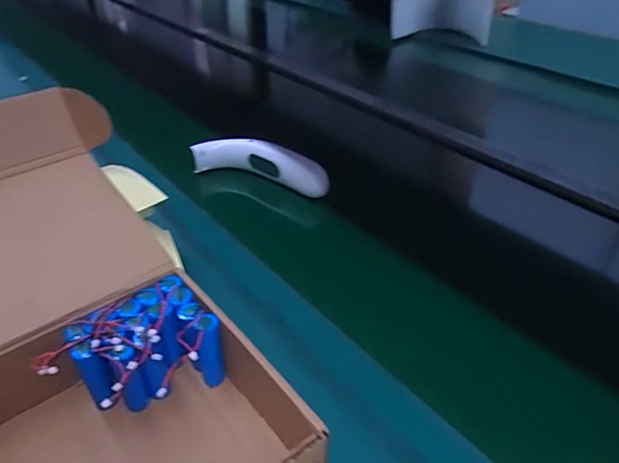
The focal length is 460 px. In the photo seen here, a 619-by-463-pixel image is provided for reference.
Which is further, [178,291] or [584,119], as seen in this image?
[584,119]

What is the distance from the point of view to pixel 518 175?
674mm

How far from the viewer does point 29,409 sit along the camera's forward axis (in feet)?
1.184

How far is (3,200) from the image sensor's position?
441 mm

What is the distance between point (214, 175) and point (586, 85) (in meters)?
0.914

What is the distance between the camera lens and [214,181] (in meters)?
0.684

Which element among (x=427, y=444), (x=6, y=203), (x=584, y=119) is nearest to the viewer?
(x=427, y=444)

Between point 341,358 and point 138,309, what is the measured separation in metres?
0.171

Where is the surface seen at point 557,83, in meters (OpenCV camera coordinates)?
(0.589, -0.351, 1.101)

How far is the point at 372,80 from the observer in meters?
1.230

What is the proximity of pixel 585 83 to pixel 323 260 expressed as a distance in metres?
0.798

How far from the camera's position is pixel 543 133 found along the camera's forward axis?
1170 mm

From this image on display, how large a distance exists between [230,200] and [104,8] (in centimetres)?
178.3

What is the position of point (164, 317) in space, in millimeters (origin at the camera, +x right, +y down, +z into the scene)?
(-108, 64, 346)

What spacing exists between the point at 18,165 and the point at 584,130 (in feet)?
3.866

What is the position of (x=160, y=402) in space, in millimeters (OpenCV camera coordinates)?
(-118, 136, 369)

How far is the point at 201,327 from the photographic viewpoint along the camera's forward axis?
1.124 ft

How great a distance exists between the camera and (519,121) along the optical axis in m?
1.182

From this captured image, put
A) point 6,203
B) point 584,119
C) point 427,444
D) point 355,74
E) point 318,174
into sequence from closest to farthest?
point 427,444, point 6,203, point 318,174, point 584,119, point 355,74

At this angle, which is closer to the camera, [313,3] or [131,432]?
[131,432]

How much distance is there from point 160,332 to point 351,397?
6.20 inches

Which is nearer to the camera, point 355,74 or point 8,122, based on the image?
point 8,122

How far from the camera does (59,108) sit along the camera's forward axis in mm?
457
